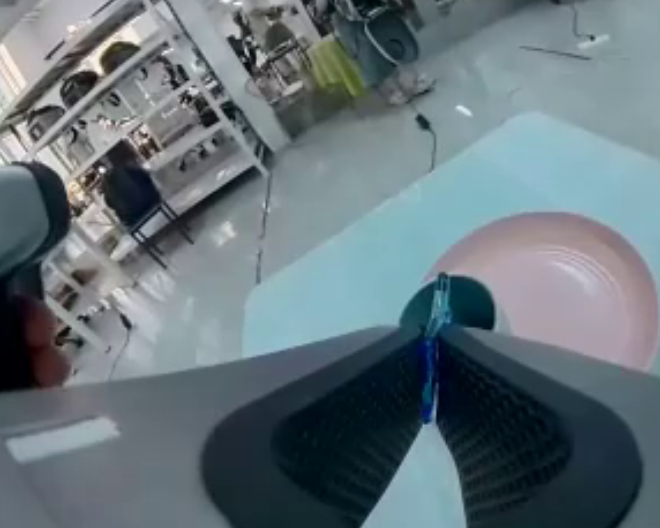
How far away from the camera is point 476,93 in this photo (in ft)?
6.816

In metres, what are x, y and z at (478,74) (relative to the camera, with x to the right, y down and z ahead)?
(1.107, -1.442, 2.234)

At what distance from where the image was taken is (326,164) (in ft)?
8.781

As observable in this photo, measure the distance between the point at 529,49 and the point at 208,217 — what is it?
10.562 ft

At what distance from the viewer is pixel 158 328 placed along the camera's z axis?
2.592 meters

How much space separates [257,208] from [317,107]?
1328mm

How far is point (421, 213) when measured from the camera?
1.758 feet

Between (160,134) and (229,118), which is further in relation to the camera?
(160,134)

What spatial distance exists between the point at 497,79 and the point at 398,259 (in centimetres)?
225.6

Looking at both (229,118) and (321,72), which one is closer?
(321,72)

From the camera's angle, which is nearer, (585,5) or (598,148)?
(598,148)

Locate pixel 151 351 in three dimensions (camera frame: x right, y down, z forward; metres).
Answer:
(-1.212, 0.621, 2.457)

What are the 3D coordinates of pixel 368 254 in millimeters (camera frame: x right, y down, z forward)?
(58, -13, 552)

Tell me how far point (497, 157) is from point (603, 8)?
9.788 ft

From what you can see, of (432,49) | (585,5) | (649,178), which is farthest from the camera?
(432,49)

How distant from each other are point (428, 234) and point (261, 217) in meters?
2.324

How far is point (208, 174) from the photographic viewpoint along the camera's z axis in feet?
12.035

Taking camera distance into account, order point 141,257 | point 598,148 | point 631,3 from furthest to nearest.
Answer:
point 141,257 > point 631,3 > point 598,148

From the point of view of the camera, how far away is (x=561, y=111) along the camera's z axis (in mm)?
1433

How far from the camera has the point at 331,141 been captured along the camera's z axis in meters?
2.940

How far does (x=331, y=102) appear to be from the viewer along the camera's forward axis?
3.367 m

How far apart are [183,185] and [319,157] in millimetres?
1869

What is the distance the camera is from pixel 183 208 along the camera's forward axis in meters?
3.473
